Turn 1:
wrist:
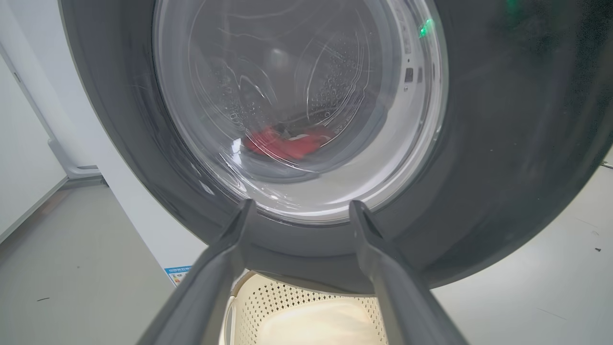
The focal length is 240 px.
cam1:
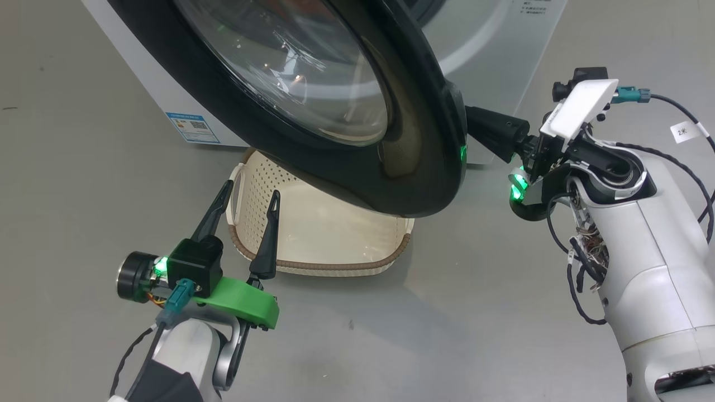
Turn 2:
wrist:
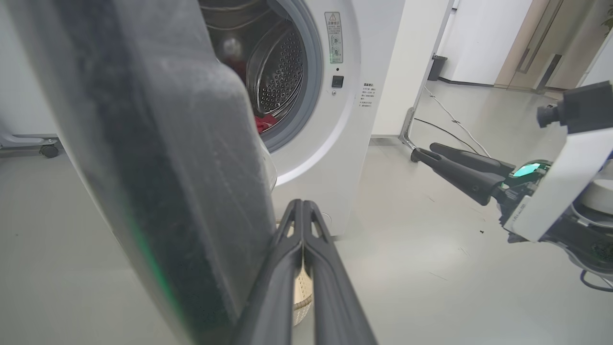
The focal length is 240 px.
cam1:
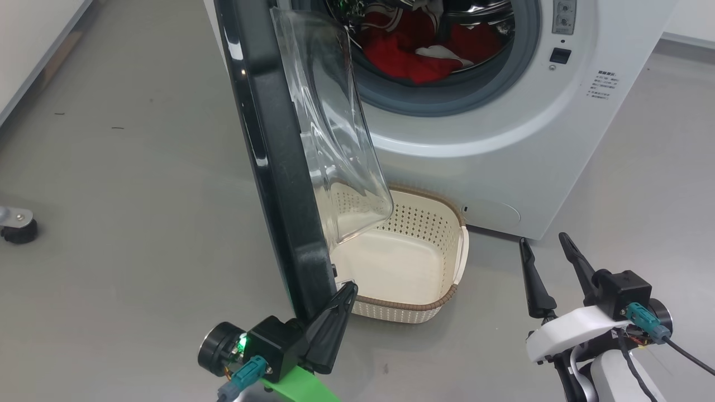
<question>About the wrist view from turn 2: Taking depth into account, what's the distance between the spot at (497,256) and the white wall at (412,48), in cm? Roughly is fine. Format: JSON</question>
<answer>{"result_cm": 86}</answer>
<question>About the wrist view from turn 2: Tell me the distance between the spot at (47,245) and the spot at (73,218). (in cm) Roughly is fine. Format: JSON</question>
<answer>{"result_cm": 10}</answer>
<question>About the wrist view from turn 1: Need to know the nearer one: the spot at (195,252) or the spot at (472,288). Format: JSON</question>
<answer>{"result": "spot at (195,252)"}</answer>
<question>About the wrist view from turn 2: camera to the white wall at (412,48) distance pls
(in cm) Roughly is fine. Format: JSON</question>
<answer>{"result_cm": 102}</answer>
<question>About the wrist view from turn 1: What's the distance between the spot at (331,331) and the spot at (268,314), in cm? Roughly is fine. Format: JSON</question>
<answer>{"result_cm": 12}</answer>
